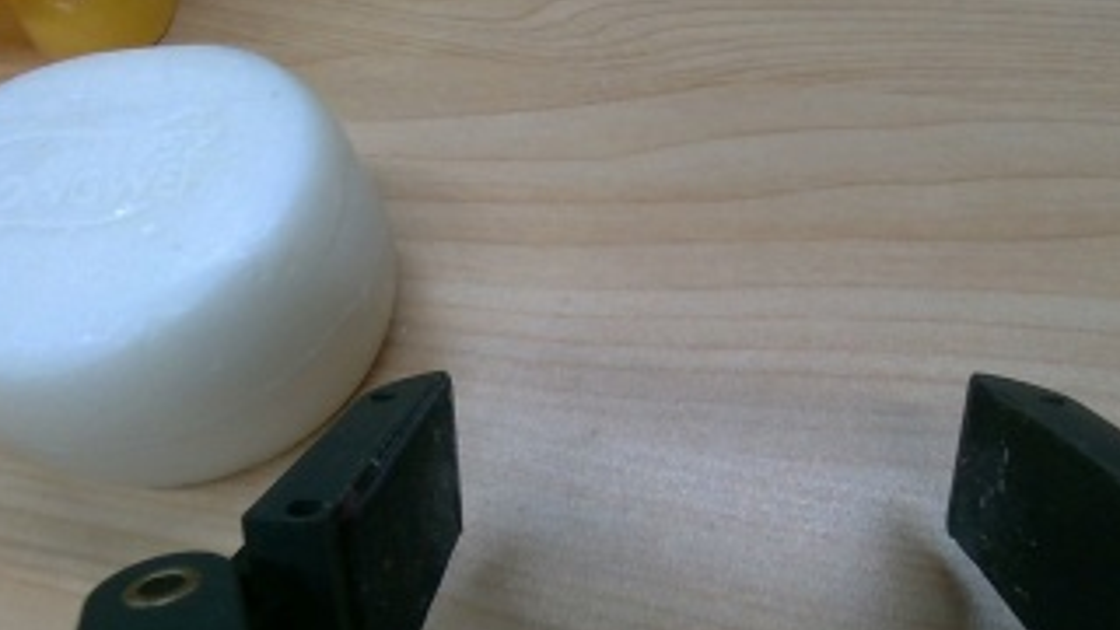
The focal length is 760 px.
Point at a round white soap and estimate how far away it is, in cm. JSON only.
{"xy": [152, 271], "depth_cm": 9.3}
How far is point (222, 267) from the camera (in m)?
0.09
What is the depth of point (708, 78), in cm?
16.2
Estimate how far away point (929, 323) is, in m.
0.13
